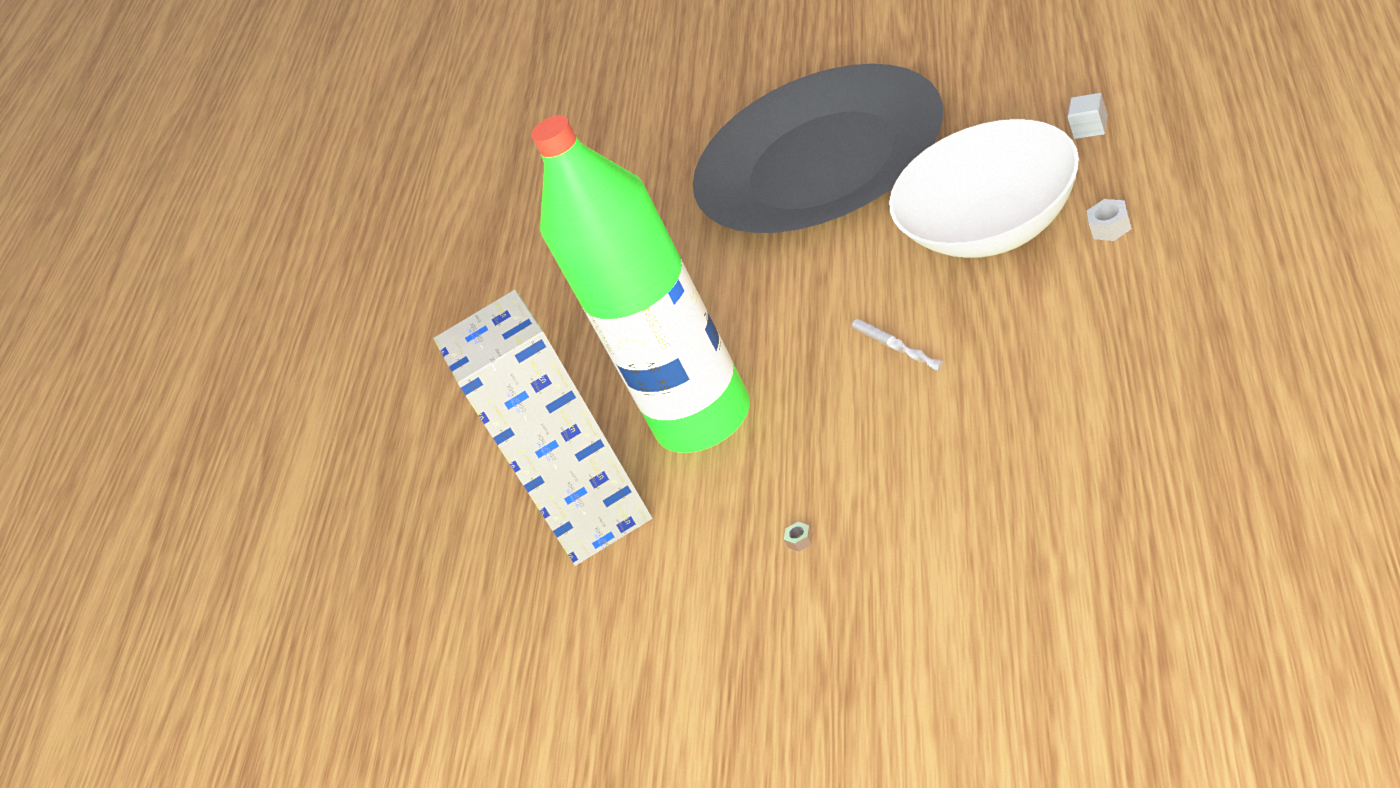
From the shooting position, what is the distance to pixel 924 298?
154.0 cm

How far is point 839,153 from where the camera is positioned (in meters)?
1.74

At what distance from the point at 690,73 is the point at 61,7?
1350mm

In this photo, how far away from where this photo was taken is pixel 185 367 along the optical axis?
191.5 cm

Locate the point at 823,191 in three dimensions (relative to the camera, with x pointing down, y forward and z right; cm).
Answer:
(-19.1, 170.0, 11.6)

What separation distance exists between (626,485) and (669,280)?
0.17 metres

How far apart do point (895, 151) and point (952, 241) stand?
0.536 ft

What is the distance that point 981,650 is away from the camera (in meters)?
1.25

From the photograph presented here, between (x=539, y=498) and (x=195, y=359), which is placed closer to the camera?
(x=539, y=498)

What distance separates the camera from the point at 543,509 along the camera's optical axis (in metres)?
1.42

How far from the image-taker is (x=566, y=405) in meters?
1.38

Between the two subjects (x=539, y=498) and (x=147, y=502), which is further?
(x=147, y=502)

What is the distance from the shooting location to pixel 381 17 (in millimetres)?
2360

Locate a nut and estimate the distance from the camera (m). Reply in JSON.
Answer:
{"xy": [796, 532], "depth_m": 1.391}

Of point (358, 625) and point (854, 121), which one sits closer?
point (358, 625)

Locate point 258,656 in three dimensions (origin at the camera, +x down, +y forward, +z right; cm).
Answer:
(22.3, 153.2, -37.5)

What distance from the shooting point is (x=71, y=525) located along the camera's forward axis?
1782mm

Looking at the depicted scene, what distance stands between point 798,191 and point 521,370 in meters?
0.47
